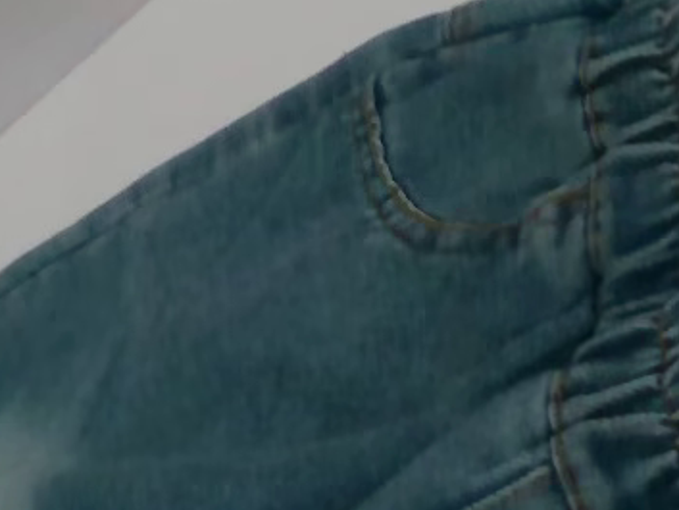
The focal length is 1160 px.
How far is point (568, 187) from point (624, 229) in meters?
0.03

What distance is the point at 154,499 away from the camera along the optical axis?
1.081 ft

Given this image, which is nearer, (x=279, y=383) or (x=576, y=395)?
(x=576, y=395)

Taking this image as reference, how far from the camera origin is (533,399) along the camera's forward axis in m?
0.24

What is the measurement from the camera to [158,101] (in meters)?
0.47

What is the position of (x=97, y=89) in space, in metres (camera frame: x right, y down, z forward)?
(-0.105, -0.071, 0.518)

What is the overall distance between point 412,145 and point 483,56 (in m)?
0.03

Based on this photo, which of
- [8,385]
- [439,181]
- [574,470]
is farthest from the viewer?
[8,385]

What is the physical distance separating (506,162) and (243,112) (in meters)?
0.14

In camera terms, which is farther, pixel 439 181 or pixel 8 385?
pixel 8 385

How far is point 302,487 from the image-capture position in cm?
29.2

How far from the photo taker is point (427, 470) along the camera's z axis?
0.26 metres

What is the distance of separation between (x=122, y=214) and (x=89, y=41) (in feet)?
0.42

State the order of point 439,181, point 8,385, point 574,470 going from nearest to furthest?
point 574,470
point 439,181
point 8,385

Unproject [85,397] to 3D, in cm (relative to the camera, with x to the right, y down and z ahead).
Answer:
(-8.9, 5.0, 41.2)

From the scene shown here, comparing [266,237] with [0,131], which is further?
[0,131]

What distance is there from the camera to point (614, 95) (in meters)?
0.27

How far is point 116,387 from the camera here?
40.1 centimetres

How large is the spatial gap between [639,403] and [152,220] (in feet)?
0.78

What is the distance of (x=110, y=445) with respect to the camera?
1.278 feet

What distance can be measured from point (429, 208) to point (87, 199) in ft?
0.68

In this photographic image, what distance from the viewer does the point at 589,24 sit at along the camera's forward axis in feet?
0.95

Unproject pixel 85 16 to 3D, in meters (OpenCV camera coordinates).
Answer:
(-0.110, -0.103, 0.523)
